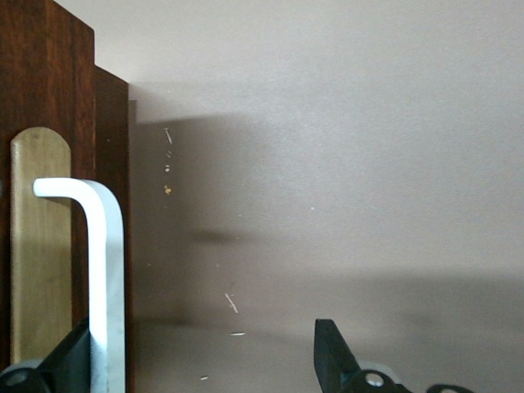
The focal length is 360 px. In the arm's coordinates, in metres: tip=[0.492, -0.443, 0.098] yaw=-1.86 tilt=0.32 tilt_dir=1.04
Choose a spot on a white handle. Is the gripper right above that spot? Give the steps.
White handle: pixel (96, 199)
Where the gripper would land: (263, 272)
Error right in the picture ~ -0.032 m
Error up in the picture ~ 0.061 m
Picture right, in the arm's axes = (cos(yaw), sin(yaw)) = (cos(-1.86), sin(-1.86)) = (-0.285, -0.958)
Picture up, in the arm's axes = (-sin(yaw), cos(yaw)) = (0.958, -0.285)
Move = error right * picture right + error up * picture up = -0.032 * (-0.285, -0.958) + 0.061 * (0.958, -0.285) = (0.068, 0.013) m
New position = tip + move = (0.492, -0.443) + (0.068, 0.013) = (0.560, -0.430) m
Length of the move = sqrt(0.068**2 + 0.013**2) = 0.069 m
Lined up (within 0.02 m)? 0.069 >= 0.02, so no
